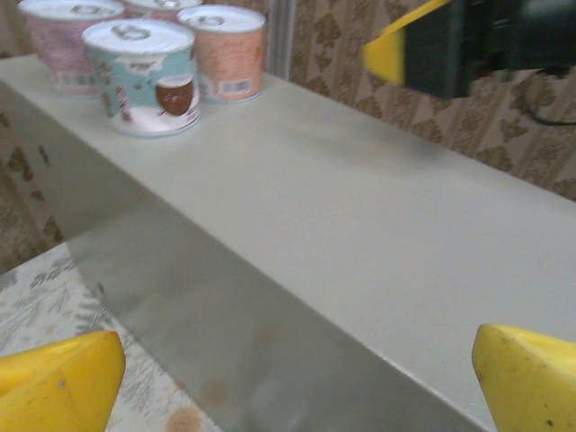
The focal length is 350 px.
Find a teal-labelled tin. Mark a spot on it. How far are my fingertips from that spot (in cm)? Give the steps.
Where the fingertips would meet: at (297, 344), depth ≈ 9.4 cm
Teal-labelled tin: at (142, 60), depth ≈ 23.0 cm
Ahead = object depth - fingertip depth = 23.0 - 9.4 = 13.6 cm
Right of the fingertips ≈ -10.0 cm
Down from the fingertips ≈ -13.8 cm
Distance = sqrt(ahead^2 + right^2 + down^2) = sqrt(13.6^2 + (-10.0)^2 + (-13.8)^2) = 21.8 cm
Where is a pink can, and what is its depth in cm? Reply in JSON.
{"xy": [57, 22], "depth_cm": 26.1}
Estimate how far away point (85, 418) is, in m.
0.079
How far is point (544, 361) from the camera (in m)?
0.069
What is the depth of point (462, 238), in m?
0.218
